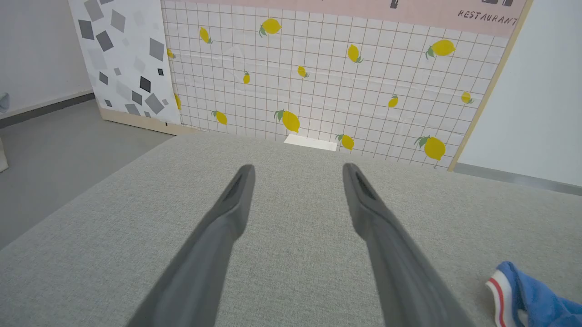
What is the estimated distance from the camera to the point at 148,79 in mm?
1051

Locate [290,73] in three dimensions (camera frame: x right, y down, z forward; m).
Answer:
(0.005, -0.321, 0.873)

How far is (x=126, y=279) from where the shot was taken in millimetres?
201

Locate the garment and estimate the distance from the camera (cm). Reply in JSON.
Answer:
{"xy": [527, 295], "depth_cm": 17.7}

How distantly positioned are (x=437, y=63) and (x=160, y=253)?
908 mm

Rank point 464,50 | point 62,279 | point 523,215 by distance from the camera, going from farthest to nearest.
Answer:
point 464,50 > point 523,215 > point 62,279

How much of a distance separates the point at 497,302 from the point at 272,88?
0.88 meters

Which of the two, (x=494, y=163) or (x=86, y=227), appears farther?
(x=494, y=163)

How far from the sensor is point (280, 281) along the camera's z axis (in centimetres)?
20.9

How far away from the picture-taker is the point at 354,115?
886 mm

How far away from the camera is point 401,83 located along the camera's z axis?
2.591 feet

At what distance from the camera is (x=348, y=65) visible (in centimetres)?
80.6

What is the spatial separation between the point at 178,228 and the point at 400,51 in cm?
82.8

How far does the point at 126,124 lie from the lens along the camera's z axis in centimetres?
126.4

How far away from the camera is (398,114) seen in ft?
2.76

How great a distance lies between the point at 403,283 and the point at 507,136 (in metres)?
1.27

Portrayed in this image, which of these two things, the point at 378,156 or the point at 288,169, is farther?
the point at 378,156

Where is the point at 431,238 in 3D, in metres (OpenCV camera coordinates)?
(0.171, 0.100, 0.262)
